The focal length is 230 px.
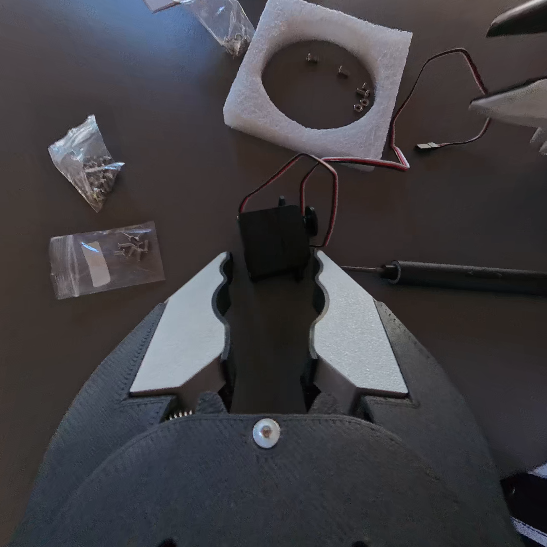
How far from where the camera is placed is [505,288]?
0.150 metres

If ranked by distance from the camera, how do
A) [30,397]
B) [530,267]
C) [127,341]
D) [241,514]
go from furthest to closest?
[530,267] → [30,397] → [127,341] → [241,514]

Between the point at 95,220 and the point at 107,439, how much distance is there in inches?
5.85

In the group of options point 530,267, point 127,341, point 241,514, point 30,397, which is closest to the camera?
point 241,514

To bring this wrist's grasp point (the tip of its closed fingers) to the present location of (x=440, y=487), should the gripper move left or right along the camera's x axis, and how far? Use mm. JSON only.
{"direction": "right", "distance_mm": 32}

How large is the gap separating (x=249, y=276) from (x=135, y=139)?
131 millimetres

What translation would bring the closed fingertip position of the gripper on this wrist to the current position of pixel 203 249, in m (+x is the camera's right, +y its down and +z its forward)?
(-0.046, -0.002, 0.002)

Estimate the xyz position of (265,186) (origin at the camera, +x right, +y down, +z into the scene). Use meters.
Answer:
(-0.006, -0.063, 0.165)

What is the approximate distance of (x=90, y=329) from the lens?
0.466 ft

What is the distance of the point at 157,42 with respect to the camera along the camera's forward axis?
180 millimetres

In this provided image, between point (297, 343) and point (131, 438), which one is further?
point (297, 343)

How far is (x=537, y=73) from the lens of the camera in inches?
7.76

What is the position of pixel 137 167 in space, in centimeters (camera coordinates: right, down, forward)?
(-9.6, -7.5, 16.2)

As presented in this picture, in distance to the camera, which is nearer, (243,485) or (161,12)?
(243,485)

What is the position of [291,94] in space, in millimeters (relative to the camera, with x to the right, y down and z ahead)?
(14, -140, 179)

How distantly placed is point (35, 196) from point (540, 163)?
1.226 feet

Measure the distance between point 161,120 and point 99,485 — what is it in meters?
0.204

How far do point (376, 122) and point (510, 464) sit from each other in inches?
9.48

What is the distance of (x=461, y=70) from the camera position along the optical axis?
0.193 metres

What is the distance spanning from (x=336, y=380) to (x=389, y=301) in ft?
0.361

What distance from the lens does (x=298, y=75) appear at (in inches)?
7.18

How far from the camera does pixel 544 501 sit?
129mm

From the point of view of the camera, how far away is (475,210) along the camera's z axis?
0.172 metres

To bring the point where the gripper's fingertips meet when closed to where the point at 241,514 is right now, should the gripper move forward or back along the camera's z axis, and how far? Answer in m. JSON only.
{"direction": "back", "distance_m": 0.113}

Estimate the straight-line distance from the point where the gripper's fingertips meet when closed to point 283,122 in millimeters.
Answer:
93

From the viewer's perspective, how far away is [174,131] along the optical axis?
16.8 centimetres

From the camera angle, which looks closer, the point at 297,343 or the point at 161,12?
the point at 297,343
